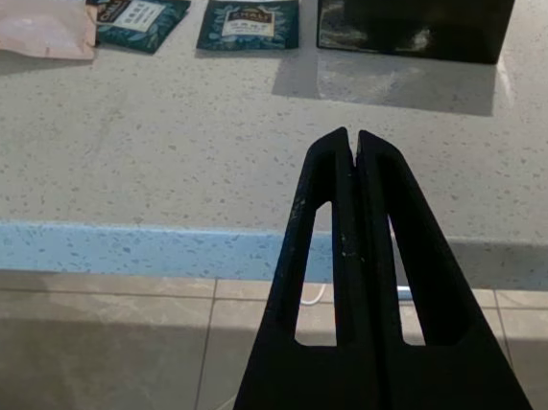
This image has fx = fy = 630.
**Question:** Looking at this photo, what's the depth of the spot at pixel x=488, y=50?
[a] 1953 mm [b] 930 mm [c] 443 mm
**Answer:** c

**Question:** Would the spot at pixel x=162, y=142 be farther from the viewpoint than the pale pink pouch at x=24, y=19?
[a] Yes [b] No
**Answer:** b

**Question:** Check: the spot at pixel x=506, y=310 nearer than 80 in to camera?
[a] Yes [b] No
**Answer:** a

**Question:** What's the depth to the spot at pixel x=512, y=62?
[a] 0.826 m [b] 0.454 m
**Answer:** b

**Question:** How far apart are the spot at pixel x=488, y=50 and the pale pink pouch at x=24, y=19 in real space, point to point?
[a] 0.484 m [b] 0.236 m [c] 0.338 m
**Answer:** c

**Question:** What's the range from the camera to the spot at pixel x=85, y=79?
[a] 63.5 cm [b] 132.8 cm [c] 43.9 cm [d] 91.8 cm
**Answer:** c

